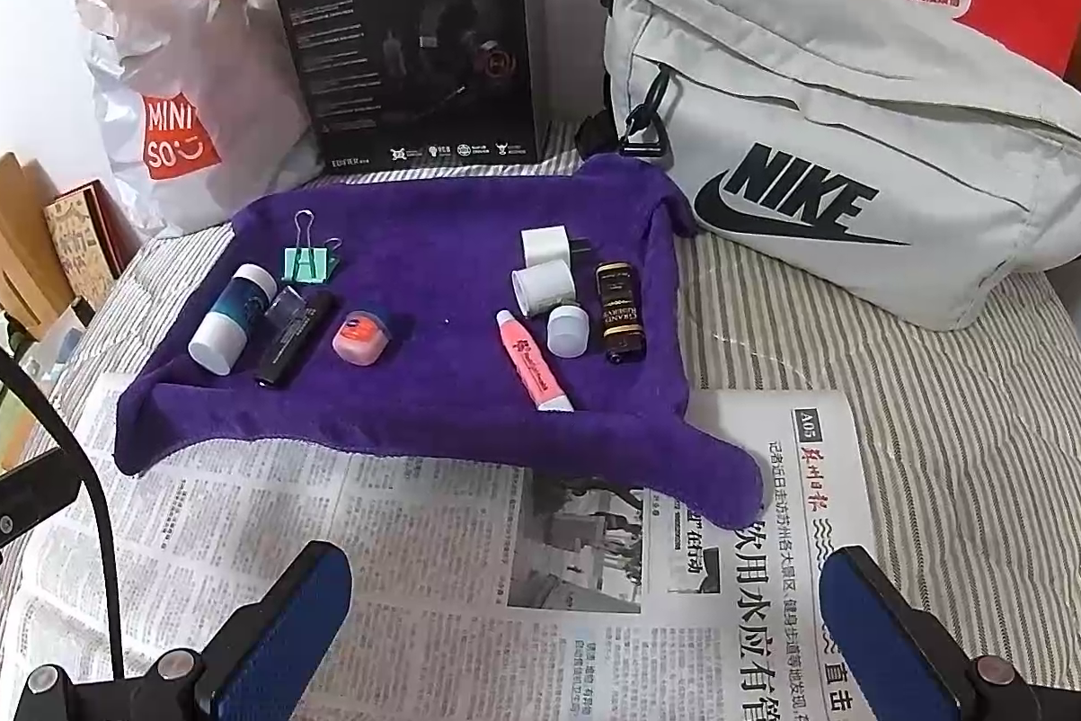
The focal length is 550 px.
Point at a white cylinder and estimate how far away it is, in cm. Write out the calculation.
Position in the image: (541, 287)
Endpoints: (515, 296), (573, 279)
Size in pixels = sqrt((573 - 515)^2 + (296 - 279)^2) = 60 px
Real size: about 3.5 cm
Distance = focal length * real size / size in pixels = 550 * 3.5 / 60 = 32.1 cm
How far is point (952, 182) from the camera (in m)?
0.254
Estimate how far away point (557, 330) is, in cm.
30.4
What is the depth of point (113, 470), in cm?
27.6
